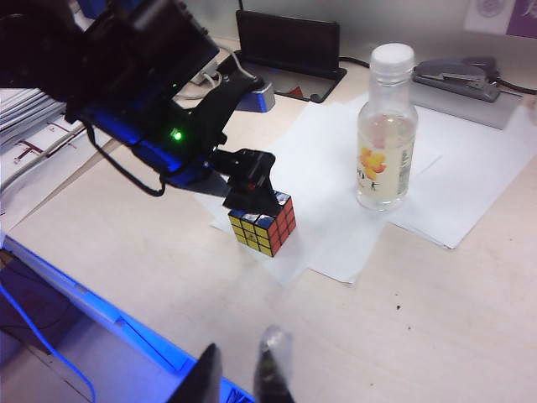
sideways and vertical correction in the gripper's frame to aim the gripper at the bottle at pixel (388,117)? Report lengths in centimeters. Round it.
12 cm right, 5 cm down
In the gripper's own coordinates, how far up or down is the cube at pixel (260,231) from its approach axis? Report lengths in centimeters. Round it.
18 cm down
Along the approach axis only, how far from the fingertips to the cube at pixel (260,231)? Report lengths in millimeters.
~296 mm
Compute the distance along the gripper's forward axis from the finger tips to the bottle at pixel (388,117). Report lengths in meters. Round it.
~0.32 m
